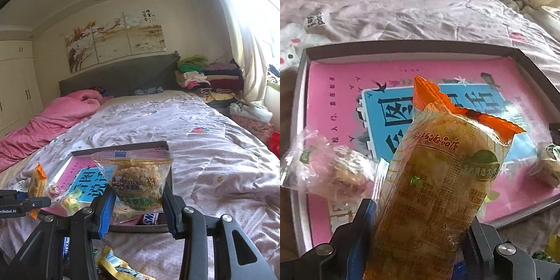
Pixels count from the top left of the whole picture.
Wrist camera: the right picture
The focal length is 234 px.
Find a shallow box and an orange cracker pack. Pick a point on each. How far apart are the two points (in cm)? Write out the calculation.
Shallow box: pixel (540, 84), depth ~ 28.8 cm
Orange cracker pack: pixel (442, 189), depth ~ 8.6 cm
Difference across the image ~ 19.2 cm
Depth difference = 28.8 - 8.6 = 20.2 cm
Total distance = sqrt(difference across the image**2 + depth difference**2) = sqrt(19.2**2 + 20.2**2) = 27.9 cm
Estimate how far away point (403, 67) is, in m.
0.272
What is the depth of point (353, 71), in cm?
25.2
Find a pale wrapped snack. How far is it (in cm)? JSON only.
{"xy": [551, 166], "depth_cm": 19.0}
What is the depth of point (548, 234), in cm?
18.0
